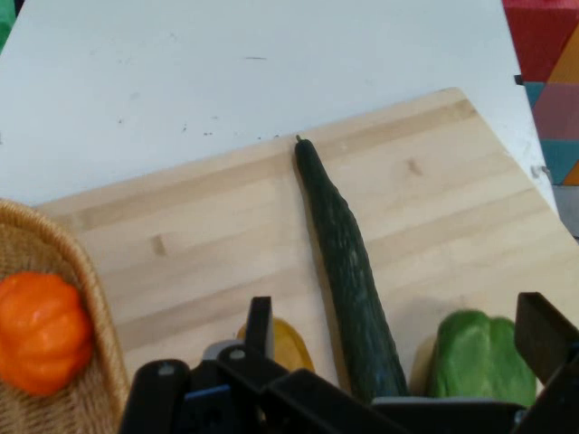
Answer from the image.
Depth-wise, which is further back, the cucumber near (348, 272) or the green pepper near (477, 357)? The cucumber.
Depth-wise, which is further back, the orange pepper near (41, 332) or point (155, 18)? Point (155, 18).
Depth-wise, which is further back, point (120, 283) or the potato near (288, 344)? Point (120, 283).
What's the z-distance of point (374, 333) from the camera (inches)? About 15.4 in.
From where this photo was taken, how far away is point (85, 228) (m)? About 0.490 m.
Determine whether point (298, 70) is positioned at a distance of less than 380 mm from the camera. Nope.
